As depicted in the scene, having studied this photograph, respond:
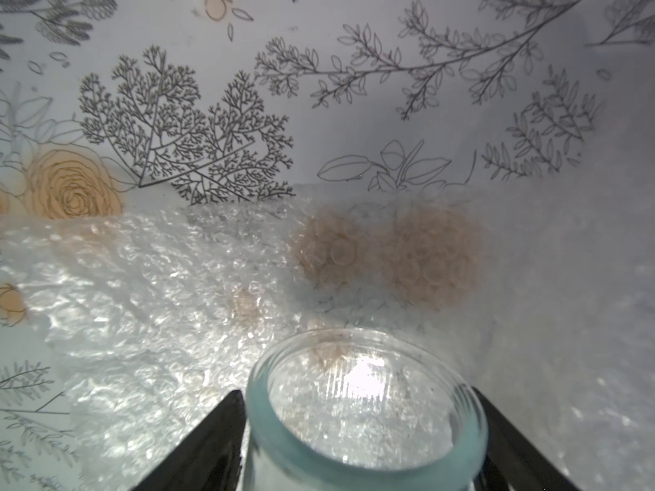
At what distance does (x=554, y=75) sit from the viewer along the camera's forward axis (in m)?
0.09

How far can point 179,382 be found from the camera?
0.428 feet

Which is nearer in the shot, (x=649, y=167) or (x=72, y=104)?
(x=649, y=167)

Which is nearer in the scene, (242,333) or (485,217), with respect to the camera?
(485,217)

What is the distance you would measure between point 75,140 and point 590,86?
193 millimetres

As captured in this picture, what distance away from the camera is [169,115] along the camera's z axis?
0.360 ft

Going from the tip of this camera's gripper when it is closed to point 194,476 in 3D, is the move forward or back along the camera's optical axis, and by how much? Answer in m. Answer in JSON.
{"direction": "back", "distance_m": 0.026}

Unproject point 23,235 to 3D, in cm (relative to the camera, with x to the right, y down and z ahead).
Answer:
(-12.6, -0.4, 12.5)

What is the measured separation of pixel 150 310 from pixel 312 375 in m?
0.07

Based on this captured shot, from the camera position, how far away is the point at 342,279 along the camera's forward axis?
0.370 ft

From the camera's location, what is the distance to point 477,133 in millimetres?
97

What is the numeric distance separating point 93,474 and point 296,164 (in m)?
0.17

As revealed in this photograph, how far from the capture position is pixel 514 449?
0.06 metres

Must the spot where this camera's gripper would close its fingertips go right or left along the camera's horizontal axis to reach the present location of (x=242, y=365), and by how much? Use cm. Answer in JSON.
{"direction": "left", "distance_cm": 4.6}

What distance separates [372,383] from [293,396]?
0.112ft

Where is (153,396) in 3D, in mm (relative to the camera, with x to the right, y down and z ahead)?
(-80, 65, 133)

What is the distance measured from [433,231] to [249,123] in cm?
8.0

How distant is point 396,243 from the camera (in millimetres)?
107

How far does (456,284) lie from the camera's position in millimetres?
107

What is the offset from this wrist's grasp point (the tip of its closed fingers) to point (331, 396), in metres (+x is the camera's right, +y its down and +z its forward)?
(-0.006, 0.008, 0.022)

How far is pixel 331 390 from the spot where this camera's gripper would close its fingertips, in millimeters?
23

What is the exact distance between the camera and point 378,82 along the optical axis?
0.324 feet

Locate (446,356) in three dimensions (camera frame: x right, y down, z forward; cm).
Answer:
(5.1, 4.4, 11.3)

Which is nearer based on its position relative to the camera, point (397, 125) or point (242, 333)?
point (397, 125)

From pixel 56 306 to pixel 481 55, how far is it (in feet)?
0.65
